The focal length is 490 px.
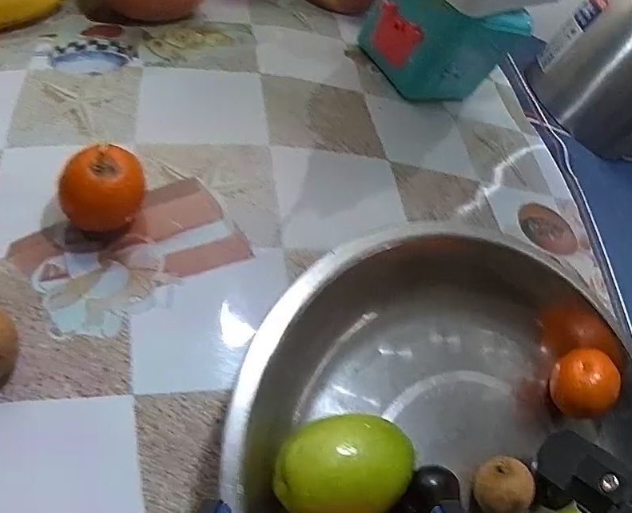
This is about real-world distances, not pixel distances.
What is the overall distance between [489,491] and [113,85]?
0.867 ft

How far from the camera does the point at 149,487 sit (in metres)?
0.148

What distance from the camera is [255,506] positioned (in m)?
0.134

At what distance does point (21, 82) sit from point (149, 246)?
5.22 inches

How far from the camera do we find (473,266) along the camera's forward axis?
22.1cm

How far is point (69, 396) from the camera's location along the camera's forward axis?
155 mm

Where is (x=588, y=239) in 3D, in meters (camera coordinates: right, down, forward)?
(0.186, -0.021, 0.303)

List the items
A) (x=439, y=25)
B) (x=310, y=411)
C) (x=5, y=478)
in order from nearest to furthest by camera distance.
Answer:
(x=5, y=478)
(x=310, y=411)
(x=439, y=25)

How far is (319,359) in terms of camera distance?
0.604 ft

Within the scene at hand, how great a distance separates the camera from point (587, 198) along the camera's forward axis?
33.5cm

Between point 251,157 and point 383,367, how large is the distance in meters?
0.118

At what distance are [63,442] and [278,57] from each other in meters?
0.244

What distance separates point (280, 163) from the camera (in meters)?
0.239

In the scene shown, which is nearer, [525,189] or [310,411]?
[310,411]

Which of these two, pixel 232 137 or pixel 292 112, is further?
pixel 292 112

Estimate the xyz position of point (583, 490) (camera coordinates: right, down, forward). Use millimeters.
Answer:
(82, 66, 120)

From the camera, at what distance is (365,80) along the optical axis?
305 millimetres
